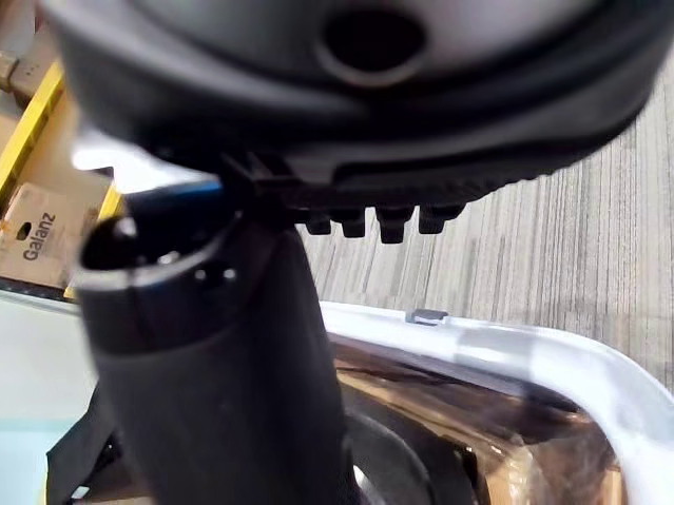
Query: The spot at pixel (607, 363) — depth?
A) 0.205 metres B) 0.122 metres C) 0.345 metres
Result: B
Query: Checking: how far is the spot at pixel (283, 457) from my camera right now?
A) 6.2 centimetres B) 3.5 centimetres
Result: A
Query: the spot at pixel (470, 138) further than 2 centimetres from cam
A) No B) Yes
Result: B
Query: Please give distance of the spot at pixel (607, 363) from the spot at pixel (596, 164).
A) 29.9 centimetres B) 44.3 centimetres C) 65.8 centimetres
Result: C
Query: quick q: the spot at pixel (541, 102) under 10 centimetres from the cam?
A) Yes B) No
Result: A
